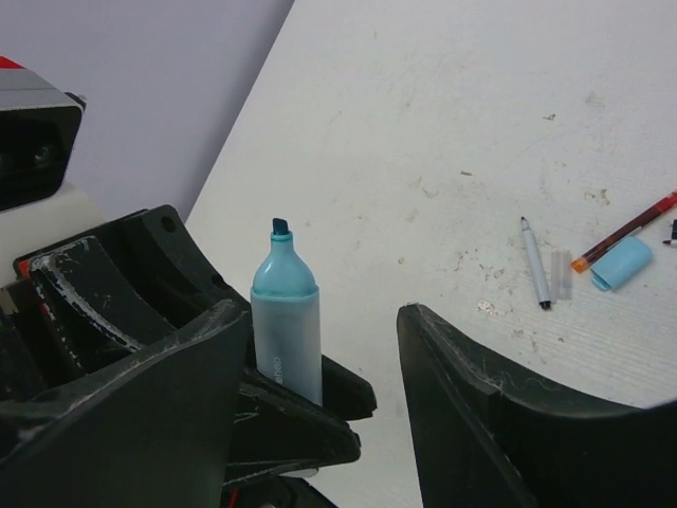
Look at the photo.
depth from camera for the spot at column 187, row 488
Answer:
8.9 cm
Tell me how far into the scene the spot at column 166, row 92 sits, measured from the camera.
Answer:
63.6 cm
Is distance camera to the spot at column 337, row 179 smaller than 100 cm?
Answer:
Yes
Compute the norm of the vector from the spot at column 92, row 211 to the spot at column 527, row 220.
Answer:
36.1 cm
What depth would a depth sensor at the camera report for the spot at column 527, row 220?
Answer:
42.1 cm
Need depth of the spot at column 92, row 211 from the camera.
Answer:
18.8 cm
